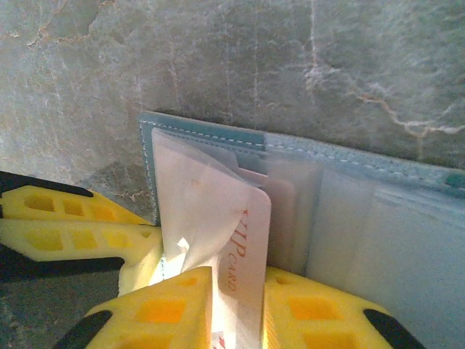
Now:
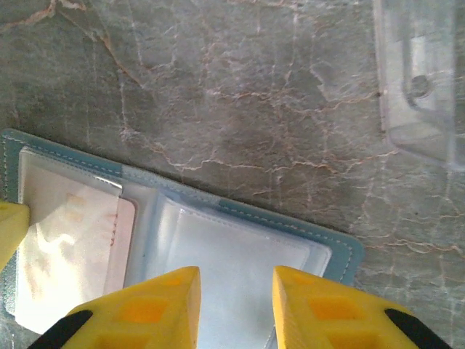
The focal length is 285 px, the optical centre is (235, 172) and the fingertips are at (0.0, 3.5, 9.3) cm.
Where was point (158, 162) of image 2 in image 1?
[371, 121]
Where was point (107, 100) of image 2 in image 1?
[286, 23]
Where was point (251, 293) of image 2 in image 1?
out of view
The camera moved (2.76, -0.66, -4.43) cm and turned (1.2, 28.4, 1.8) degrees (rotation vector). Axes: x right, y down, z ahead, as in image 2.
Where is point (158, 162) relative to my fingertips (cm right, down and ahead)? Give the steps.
In image 1: (371, 121)
Lens distortion: small
Without the rotation = (371, 121) rotated by (-1.2, -28.4, -1.8) degrees = (219, 130)
Disparity in x = 219 - 158 = 61 px
Pixels from centre = 219 - 235 = -16 px
Depth = (focal length * move right - pixels from centre * move ahead) / disparity = (285 * 2.76 - (-16) * (-4.43)) / 61 = (786.6 - 70.88) / 61 = 715.72 / 61 = 11.7 cm
Right of the camera = (x - centre x) * depth / focal length = (158 - 235) * 11.7 / 285 = -3.2 cm
Down from the camera = (y - centre y) * depth / focal length = (162 - 172) * 11.7 / 285 = -0.4 cm
From the fingertips = (right, down, depth) - fingertips = (-3.2, -0.4, 11.7) - (0.0, 3.5, 9.3) = (-3.2, -3.9, 2.4) cm
Would closing now pinch that exact spot? no
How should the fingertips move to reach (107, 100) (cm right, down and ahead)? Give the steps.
In image 1: (286, 23)
Lens distortion: small
Without the rotation = (286, 23) rotated by (-1.2, -28.4, -1.8) degrees = (136, 25)
Disparity in y = 25 - 100 = -75 px
Pixels from centre = 25 - 172 = -147 px
Depth = (focal length * move down - pixels from centre * move ahead) / disparity = (285 * (-0.66) - (-147) * (-4.43)) / (-75) = (-188.1 - 651.21) / (-75) = -839.31 / (-75) = 11.2 cm
Right of the camera = (x - centre x) * depth / focal length = (107 - 235) * 11.2 / 285 = -5.0 cm
Down from the camera = (y - centre y) * depth / focal length = (100 - 172) * 11.2 / 285 = -2.8 cm
From the fingertips = (right, down, depth) - fingertips = (-5.0, -2.8, 11.2) - (0.0, 3.5, 9.3) = (-5.0, -6.3, 1.9) cm
Would closing now pinch that exact spot? no
